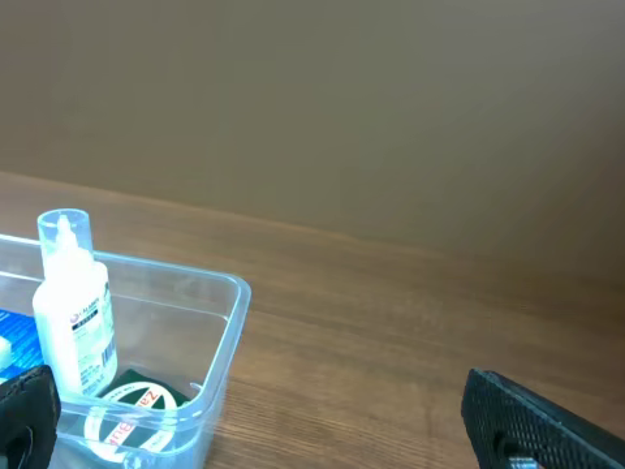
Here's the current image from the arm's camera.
Distance from camera to the point at x=108, y=98 minus distance to the point at x=603, y=351: what is it (centimeters)? Return JSON.
=> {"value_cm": 11.5}
Given the point at x=147, y=134 and the point at x=423, y=48, return the one farther from the camera. Return JSON.
=> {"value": "point at x=147, y=134"}
What's the depth to the point at x=180, y=156 (centimeters)? Return JSON.
=> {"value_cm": 60.2}
The point at x=155, y=368 is how far from the camera (centimeters)? Return JSON.
=> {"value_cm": 33.8}
So how far away from us is the point at x=224, y=43 in this picture (centimeters)? Return JSON.
=> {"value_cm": 52.4}
Please determine how far apart the point at x=147, y=134 and the point at x=423, y=48 are. [centimeters] Return JSON.
=> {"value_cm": 38.6}
